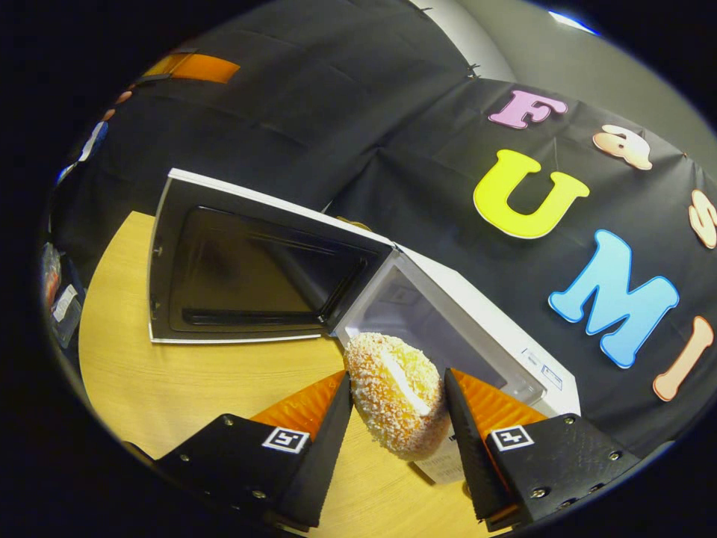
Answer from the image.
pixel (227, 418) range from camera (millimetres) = 66
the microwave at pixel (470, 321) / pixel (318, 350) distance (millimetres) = 274
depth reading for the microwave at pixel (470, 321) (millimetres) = 234
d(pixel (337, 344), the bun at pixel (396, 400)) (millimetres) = 357
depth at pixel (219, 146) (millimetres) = 876
